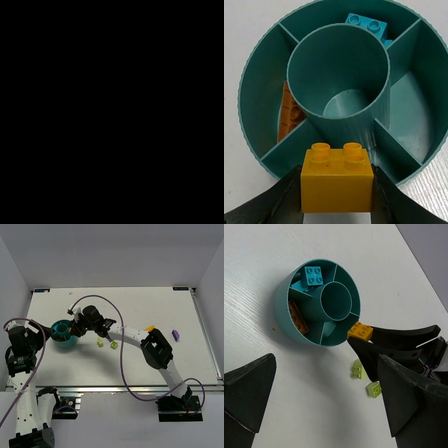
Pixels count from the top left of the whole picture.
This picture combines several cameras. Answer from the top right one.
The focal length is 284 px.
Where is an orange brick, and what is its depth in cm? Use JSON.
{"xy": [336, 179], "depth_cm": 12.1}
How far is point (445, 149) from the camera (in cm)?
26.5
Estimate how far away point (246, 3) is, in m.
0.337
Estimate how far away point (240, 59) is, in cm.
31.8
